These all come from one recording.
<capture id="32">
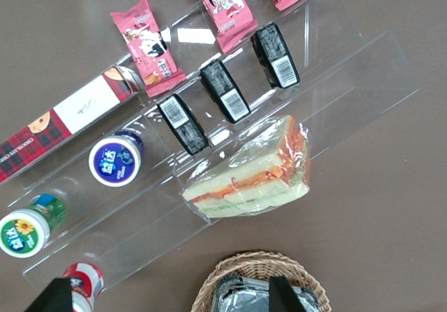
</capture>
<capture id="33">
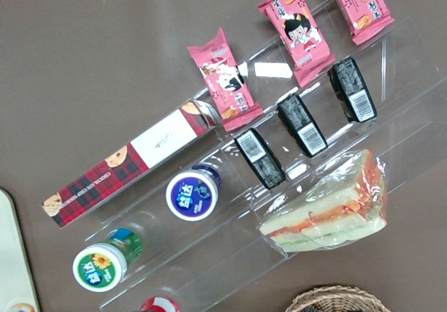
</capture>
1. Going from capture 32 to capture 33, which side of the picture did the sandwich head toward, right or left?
right
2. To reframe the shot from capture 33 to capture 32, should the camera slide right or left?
right
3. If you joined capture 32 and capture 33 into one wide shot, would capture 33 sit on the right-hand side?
no
